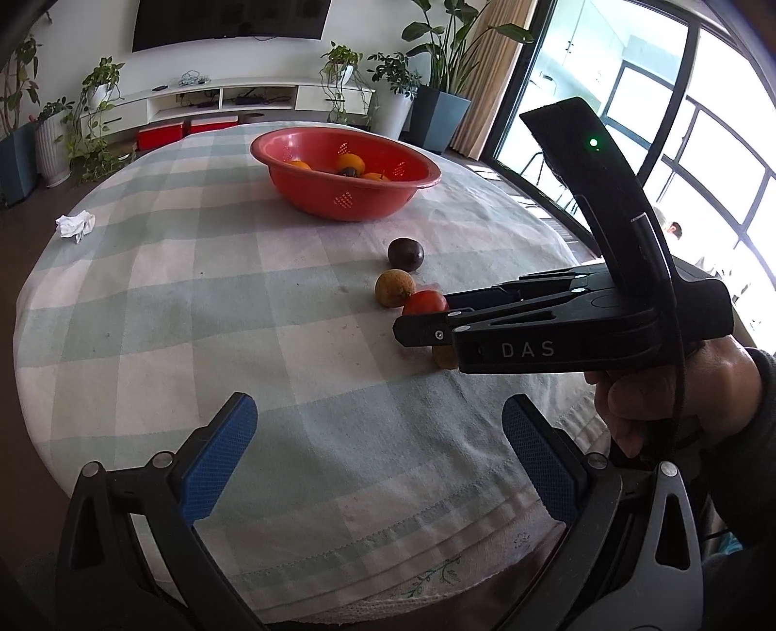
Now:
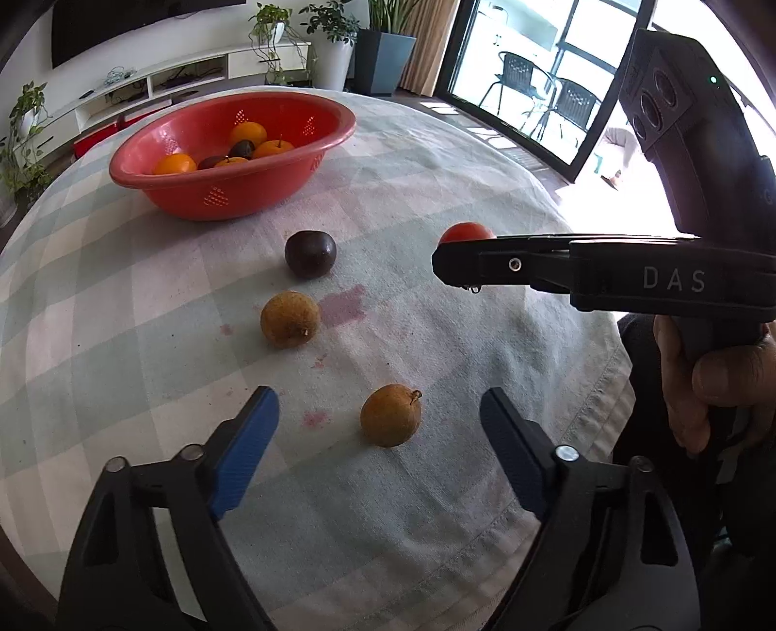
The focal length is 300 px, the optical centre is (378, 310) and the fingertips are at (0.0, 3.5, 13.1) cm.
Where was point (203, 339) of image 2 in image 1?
[325, 291]
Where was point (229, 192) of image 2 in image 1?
[353, 199]
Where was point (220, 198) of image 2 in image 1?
[347, 201]
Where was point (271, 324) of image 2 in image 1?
[388, 284]
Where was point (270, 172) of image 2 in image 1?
[383, 192]
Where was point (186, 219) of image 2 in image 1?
[307, 212]
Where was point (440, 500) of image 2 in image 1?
[488, 421]
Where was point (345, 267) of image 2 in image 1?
[426, 270]
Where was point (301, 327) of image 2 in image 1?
[406, 292]
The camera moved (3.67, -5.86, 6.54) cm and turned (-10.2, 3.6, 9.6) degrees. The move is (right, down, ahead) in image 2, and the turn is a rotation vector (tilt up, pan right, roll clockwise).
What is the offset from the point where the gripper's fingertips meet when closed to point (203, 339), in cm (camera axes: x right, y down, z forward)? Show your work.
Same point in image 1: (325, 291)
Lens distortion: too large to triangulate
Estimated depth: about 14.0 cm
Right of the camera: about -9.3 cm
Down from the camera: about 1.5 cm
From the fingertips = (right, down, depth) - fingertips = (-9.3, 1.5, 14.0) - (0.0, 3.5, 13.1) = (-9.3, -2.0, 0.9) cm
Between the fingers? no
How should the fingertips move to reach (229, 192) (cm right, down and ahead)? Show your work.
Same point in image 1: (353, 199)
Lens distortion: too large to triangulate
Estimated depth: about 15.3 cm
Right of the camera: about -8.9 cm
Down from the camera: about -7.0 cm
From the fingertips = (right, down, depth) - fingertips = (-8.9, -7.0, 15.3) - (0.0, 3.5, 13.1) = (-8.9, -10.5, 2.2) cm
Between the fingers? no
